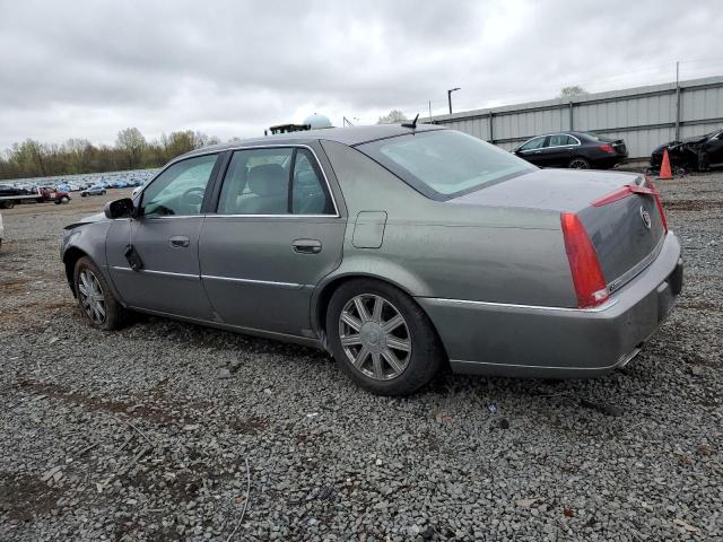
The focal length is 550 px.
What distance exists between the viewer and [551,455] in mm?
2516

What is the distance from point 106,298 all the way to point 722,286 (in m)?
5.25

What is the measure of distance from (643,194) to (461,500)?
1.91 meters

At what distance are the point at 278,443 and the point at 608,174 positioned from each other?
2.41 m

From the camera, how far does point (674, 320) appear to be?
3938 millimetres

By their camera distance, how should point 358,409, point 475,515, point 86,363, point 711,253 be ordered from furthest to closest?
point 711,253, point 86,363, point 358,409, point 475,515

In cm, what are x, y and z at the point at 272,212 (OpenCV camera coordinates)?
(-56, -36, 345)

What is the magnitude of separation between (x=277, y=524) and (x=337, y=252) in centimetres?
141

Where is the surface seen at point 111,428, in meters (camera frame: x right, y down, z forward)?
(-1.42, 0.89, 3.12)

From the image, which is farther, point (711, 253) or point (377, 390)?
point (711, 253)

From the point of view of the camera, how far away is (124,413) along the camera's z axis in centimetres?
329

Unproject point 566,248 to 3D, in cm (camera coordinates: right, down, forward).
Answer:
(89, -10, 238)

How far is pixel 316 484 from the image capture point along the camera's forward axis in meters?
2.46

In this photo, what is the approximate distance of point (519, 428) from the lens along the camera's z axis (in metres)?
2.77

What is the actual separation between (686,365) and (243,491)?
2.58 metres

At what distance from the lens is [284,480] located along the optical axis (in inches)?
98.8

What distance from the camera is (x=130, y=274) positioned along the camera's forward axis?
4.41 m

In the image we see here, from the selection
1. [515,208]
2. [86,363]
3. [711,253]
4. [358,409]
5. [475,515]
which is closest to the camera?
[475,515]

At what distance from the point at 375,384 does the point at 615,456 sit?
1.26 meters

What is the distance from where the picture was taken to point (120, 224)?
4.54 m

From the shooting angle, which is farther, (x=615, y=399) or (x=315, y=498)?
(x=615, y=399)

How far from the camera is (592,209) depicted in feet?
8.30
